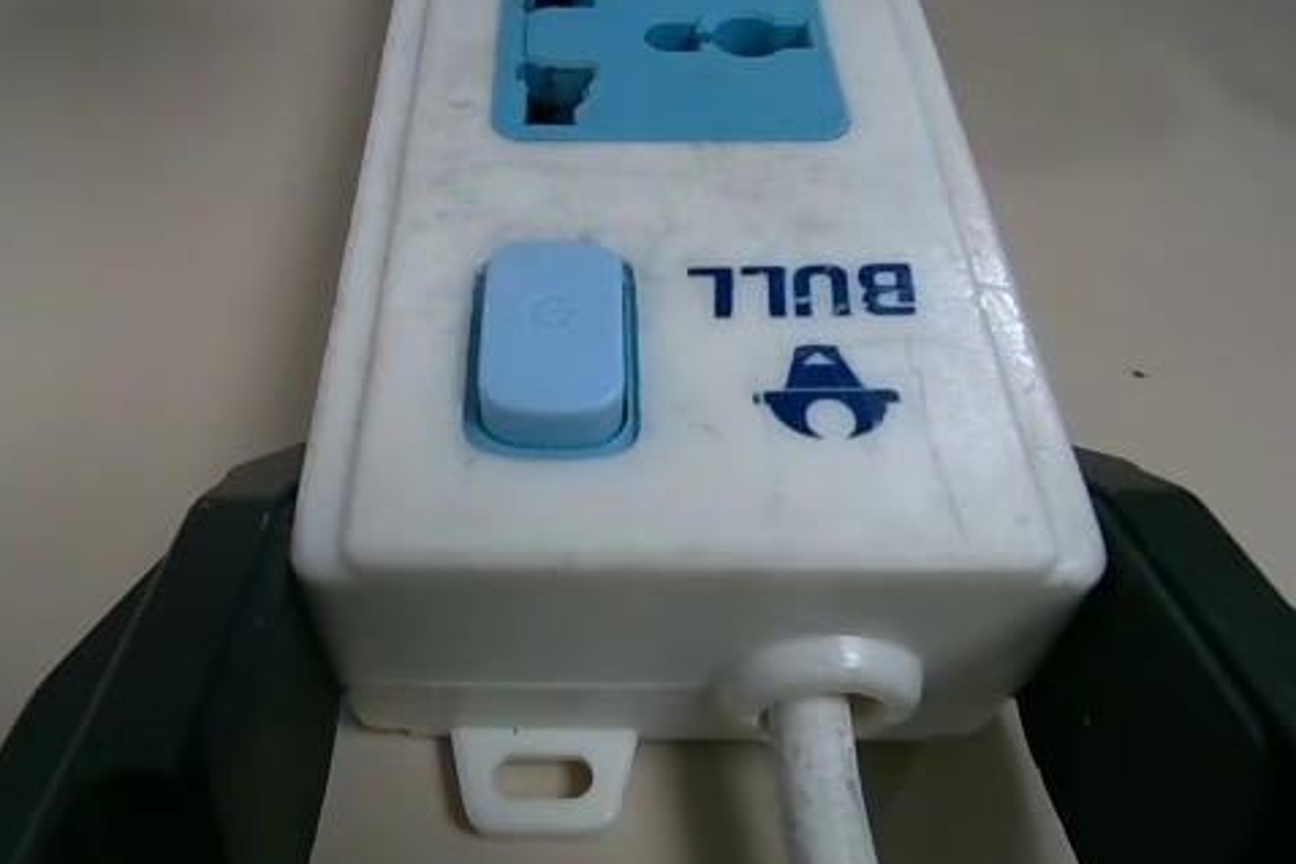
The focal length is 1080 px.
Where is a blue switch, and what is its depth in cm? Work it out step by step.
Pixel: (552, 330)
Endpoints: (474, 349), (631, 349)
Size in the image = 631 - 474 = 157 px
True size ≈ 1.2 cm
Distance = focal length · true size / size in the image = 1080 · 1.2 / 157 = 8.3 cm
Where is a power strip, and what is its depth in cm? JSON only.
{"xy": [686, 446], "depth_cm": 7.8}
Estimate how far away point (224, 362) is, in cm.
12.5
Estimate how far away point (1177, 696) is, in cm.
6.7
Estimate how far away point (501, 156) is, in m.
0.097
